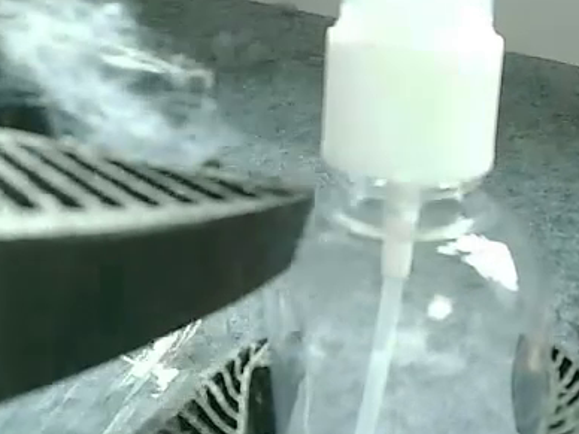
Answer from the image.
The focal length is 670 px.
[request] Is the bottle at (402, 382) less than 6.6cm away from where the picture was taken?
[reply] no
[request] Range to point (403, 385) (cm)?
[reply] Somewhere near 8.5cm.
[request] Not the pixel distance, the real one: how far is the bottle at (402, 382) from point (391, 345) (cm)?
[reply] I get 0.5cm.
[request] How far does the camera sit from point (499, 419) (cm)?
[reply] About 8.7cm.
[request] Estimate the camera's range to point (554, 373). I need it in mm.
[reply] Roughly 97mm from the viewpoint.
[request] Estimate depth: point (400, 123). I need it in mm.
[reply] About 80mm.
